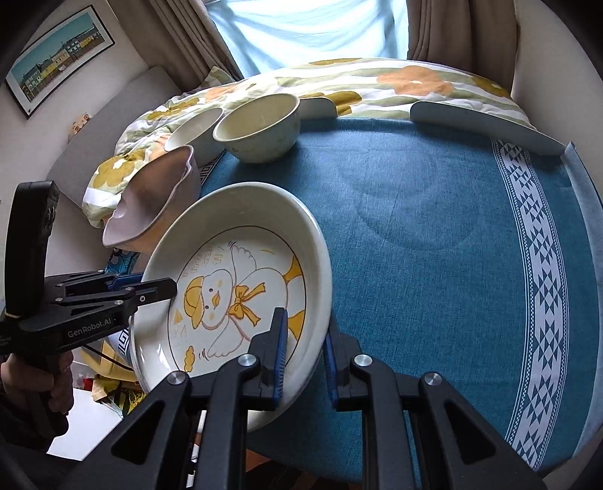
Depth to the blue tablecloth near column 433, row 234, please. Use inches. Answer in a sentence.

In camera coordinates, the blue tablecloth near column 433, row 234 has a depth of 6.8 inches.

Find the real distance, not the image one, between the point at column 211, row 233 and the point at column 343, row 259. Use inches. Answer in a sentence.

The direct distance between the point at column 211, row 233 and the point at column 343, row 259 works out to 4.5 inches.

What's the camera's distance to the floral quilt near column 358, row 87? Use inches. Answer in a sentence.

The floral quilt near column 358, row 87 sits 24.4 inches from the camera.

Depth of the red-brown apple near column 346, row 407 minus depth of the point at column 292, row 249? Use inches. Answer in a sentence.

I can't spot any red-brown apple.

